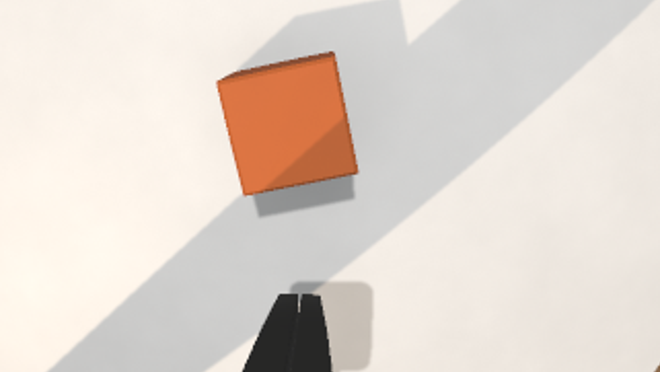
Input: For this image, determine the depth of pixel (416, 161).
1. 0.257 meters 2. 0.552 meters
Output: 1. 0.257 meters
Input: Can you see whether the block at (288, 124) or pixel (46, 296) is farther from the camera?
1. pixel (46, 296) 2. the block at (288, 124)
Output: 1. pixel (46, 296)
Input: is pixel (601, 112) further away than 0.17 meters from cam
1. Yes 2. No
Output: 1. Yes
